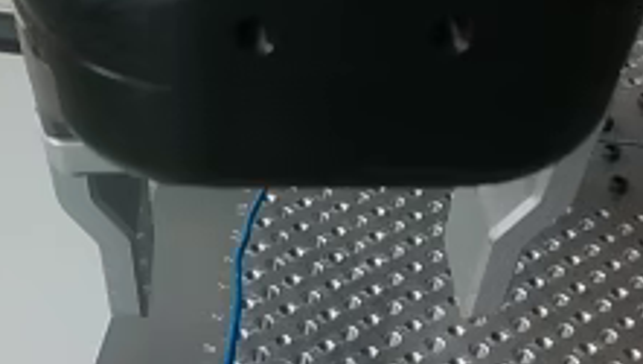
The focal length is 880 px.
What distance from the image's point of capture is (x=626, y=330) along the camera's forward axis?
0.43m

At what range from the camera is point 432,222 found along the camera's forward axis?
0.48m

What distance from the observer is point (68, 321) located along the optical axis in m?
1.28

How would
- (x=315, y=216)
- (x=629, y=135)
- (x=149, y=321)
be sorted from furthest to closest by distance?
(x=629, y=135) > (x=315, y=216) > (x=149, y=321)

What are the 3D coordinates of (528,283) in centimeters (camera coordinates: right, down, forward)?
(10.2, 5.1, 44.8)

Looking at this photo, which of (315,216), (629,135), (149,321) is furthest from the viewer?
(629,135)

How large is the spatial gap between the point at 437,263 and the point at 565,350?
75 mm

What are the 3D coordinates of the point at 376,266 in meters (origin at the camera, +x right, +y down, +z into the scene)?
(0.028, 0.043, 0.451)

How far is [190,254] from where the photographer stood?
44.3 cm

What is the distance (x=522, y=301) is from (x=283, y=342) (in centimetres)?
12.0

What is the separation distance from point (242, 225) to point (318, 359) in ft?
0.32

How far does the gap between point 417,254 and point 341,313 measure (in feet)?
0.19

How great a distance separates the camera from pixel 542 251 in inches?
18.42

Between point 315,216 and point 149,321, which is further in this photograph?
point 315,216

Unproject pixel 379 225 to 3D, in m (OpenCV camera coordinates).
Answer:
(0.031, 0.023, 0.473)

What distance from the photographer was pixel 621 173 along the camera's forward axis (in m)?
0.53

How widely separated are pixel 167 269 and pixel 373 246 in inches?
4.23

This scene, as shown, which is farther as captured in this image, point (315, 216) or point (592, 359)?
point (315, 216)

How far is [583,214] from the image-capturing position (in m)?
0.50

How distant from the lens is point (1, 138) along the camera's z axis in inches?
63.40

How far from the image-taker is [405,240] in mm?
467

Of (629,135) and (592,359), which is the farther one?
(629,135)

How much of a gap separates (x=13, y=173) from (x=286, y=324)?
1.25 m
